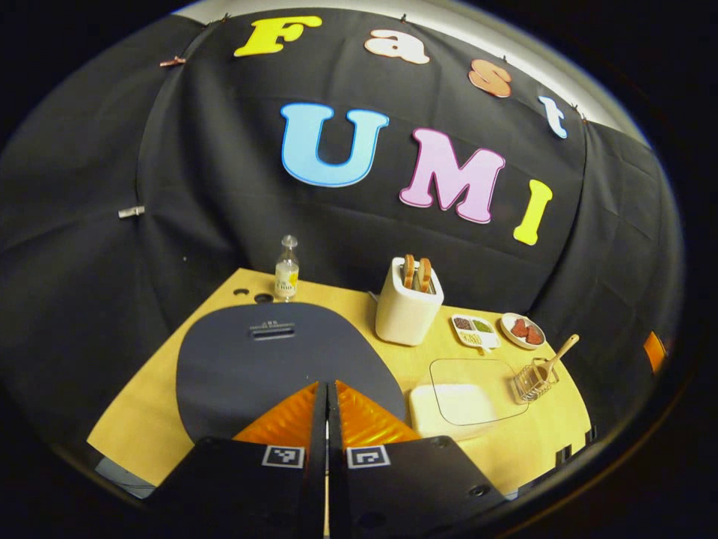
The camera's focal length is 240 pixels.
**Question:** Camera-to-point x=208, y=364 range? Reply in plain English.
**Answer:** The camera is separated from point x=208, y=364 by 6.2 inches.

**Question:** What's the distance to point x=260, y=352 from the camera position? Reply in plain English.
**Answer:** From the lens, point x=260, y=352 is about 7.4 inches away.

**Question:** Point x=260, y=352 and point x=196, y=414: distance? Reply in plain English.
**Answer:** Straight-line distance, point x=260, y=352 to point x=196, y=414: 3.5 inches.

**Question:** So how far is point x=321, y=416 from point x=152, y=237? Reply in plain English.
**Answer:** Point x=321, y=416 and point x=152, y=237 are 35.2 inches apart.

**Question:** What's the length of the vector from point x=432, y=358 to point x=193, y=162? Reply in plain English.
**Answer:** Measured in 3D, the distance from point x=432, y=358 to point x=193, y=162 is 38.1 inches.

